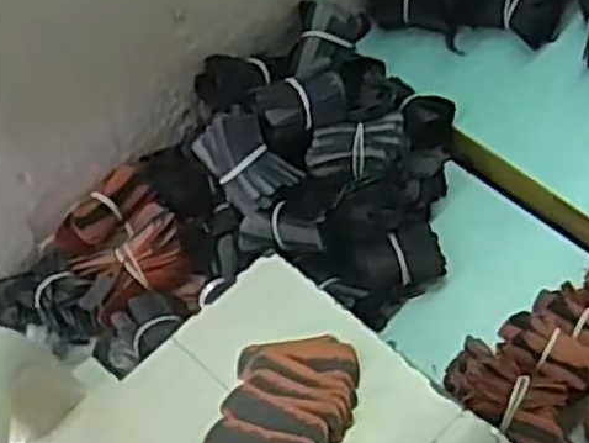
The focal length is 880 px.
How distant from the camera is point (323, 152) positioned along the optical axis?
28.42 inches

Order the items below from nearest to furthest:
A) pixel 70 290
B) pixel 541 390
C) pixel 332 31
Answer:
pixel 541 390 < pixel 70 290 < pixel 332 31

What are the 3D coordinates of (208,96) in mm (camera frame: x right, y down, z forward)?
(-68, -101, 743)

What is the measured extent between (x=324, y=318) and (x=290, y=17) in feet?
1.079

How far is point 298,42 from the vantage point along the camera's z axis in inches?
30.82

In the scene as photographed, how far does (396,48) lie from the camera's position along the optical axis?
863 millimetres

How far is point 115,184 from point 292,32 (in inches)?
8.07

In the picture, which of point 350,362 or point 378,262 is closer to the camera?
point 350,362

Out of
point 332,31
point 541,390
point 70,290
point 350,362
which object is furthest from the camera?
point 332,31

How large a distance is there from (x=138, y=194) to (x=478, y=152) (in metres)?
0.300

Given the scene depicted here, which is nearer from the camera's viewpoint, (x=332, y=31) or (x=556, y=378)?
(x=556, y=378)

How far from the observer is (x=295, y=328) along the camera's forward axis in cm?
56.6

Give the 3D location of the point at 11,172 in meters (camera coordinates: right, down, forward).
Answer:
(-0.203, -0.034, 0.678)

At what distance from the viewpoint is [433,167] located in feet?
2.429

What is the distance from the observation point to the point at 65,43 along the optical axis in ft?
2.147

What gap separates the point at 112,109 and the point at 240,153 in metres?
0.105

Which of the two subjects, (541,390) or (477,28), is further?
(477,28)

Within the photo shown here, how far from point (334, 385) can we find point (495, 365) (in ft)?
0.471

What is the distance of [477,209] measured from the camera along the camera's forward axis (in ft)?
2.486

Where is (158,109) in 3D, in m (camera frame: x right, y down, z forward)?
(-0.109, -0.090, 0.749)

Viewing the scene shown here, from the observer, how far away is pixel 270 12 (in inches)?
30.52

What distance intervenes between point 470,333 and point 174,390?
255mm

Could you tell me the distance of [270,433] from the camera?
1.713 feet
